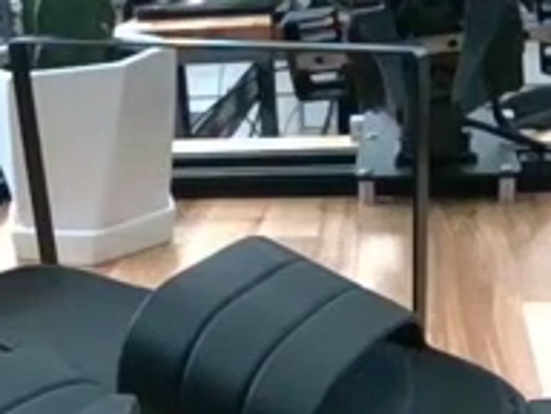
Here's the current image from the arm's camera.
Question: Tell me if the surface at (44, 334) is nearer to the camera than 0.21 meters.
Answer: nope

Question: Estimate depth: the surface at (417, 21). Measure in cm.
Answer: 61.2 centimeters

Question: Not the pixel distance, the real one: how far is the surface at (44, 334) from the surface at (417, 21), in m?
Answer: 0.347 meters

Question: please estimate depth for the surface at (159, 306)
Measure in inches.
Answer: 12.7 inches

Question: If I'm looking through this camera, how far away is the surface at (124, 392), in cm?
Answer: 32.1 centimeters

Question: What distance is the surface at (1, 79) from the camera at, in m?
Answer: 0.617 meters

